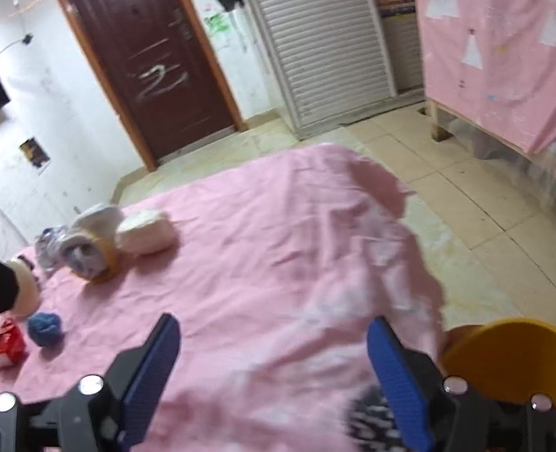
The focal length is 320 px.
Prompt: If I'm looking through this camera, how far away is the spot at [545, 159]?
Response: 33.9 inches

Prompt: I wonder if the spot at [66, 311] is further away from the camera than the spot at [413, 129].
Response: no

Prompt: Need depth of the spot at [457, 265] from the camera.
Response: 39.9 inches

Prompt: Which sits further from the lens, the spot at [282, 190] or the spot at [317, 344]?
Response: the spot at [282, 190]

